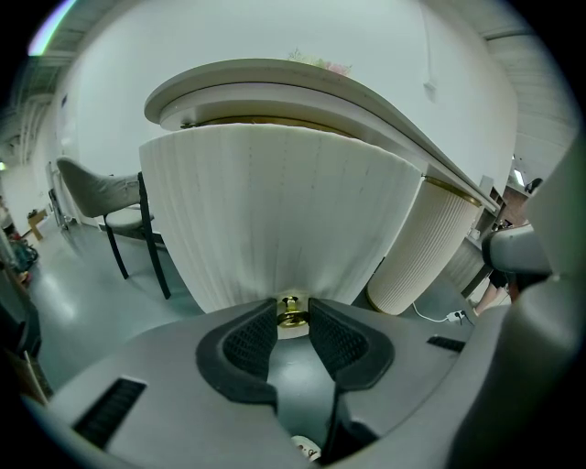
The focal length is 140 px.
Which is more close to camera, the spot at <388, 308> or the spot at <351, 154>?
The spot at <351, 154>
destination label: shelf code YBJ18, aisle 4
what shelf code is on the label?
shelf code YBJ18
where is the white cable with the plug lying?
it's on the floor next to the ribbed column on the right.
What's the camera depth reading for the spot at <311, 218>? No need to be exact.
Approximately 3in
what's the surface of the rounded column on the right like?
it has thin vertical ridges running along it.
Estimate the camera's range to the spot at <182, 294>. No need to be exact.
Approximately 26in
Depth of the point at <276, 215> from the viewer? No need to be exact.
Approximately 3in
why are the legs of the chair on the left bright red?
they aren't red, the chair's legs are black.
